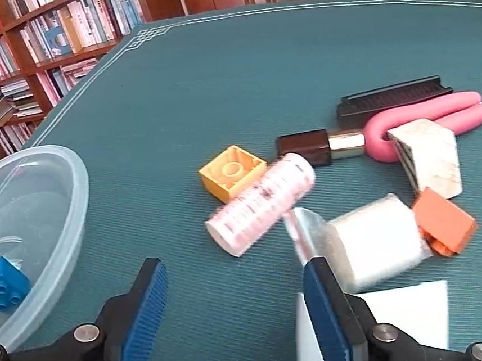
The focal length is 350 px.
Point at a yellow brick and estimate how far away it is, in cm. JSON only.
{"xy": [231, 172], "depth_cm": 22.9}
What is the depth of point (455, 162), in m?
0.175
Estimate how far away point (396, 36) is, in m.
0.344
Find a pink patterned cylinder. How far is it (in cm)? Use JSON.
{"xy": [261, 210], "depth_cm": 19.4}
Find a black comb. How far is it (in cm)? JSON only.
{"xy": [393, 98], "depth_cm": 24.2}
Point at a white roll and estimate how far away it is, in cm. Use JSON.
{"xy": [379, 241], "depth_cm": 14.4}
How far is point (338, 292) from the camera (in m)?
0.094
